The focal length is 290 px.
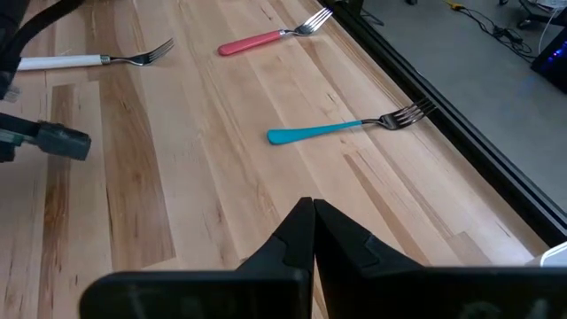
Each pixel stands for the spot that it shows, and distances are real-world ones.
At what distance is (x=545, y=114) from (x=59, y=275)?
2.667 meters

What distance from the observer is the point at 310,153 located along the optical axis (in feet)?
0.985

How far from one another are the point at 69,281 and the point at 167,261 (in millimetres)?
65

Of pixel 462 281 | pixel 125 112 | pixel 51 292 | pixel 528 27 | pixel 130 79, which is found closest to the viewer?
pixel 462 281

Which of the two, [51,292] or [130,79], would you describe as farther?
[130,79]

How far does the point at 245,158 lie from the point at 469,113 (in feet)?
6.627

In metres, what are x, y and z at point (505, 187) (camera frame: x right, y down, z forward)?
(0.226, 0.028, 0.296)

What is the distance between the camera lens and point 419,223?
0.266 meters

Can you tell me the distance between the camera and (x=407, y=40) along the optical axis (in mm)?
2365

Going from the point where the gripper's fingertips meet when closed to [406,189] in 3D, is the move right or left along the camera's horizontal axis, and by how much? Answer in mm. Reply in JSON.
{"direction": "right", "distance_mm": 108}

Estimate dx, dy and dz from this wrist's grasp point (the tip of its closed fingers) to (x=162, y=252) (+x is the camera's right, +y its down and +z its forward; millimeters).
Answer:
(-107, 52, 110)

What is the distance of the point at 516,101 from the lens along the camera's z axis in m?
2.030

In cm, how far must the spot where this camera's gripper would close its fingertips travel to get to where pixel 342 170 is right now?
18.8

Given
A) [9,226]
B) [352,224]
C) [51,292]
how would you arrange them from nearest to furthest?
[352,224] < [51,292] < [9,226]

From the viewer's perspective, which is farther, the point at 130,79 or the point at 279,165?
the point at 130,79

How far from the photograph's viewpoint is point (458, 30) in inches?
102.46

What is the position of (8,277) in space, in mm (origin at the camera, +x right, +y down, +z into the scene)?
(-191, 80, 194)

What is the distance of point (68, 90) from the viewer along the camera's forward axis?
0.306 m

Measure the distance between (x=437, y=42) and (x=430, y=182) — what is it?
8.528ft

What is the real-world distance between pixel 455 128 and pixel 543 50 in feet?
10.153

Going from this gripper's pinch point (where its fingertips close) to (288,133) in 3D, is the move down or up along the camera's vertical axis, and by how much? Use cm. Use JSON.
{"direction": "up", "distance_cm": 4.7}

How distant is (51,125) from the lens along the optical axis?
20.9cm

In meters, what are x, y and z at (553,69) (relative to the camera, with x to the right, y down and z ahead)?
(2.079, -0.712, 2.231)

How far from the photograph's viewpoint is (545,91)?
7.070 feet

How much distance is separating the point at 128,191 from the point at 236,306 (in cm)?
24.7

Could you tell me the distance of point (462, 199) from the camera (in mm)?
290

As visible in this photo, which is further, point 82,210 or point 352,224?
point 82,210
